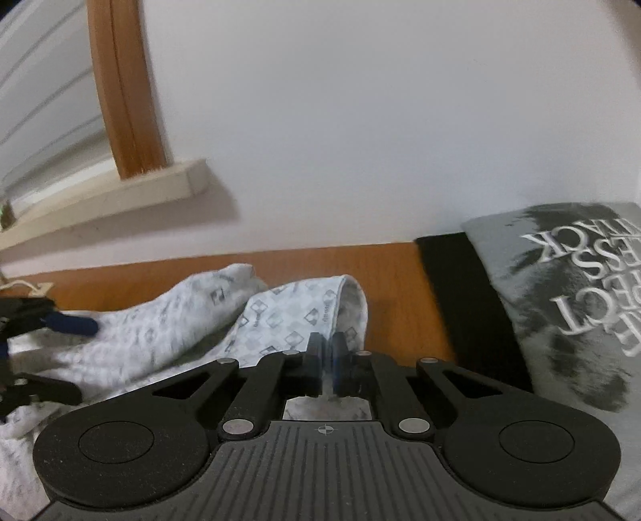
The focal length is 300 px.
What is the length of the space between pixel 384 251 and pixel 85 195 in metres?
0.330

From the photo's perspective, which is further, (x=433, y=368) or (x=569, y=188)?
(x=569, y=188)

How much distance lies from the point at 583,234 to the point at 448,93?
0.522 feet

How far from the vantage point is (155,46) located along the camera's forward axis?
184 mm

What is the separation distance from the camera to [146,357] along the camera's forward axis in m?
0.161

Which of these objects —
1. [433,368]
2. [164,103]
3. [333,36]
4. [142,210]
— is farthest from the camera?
[142,210]

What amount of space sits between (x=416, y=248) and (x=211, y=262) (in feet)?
0.643

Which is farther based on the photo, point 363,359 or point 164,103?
point 164,103

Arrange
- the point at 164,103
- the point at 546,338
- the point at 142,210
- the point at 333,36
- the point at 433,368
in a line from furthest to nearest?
the point at 142,210 → the point at 164,103 → the point at 333,36 → the point at 546,338 → the point at 433,368

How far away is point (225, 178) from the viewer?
0.899 feet

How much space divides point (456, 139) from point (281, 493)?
27.6 cm

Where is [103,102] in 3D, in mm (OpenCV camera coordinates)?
(-232, -174, 206)

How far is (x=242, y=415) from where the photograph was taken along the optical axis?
2.45 inches

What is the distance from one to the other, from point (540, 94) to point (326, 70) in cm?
19.9

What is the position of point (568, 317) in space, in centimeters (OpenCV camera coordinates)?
(13.7, 2.6, 12.9)

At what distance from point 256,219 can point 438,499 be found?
295mm

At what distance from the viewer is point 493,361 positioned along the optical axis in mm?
144

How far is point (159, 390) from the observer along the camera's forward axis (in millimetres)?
66

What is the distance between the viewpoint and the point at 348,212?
288mm

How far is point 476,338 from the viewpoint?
0.527 ft

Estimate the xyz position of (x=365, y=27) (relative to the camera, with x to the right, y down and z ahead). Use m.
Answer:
(0.030, -0.196, 0.180)

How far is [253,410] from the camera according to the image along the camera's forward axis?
6.4 cm

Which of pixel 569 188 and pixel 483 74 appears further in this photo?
pixel 569 188
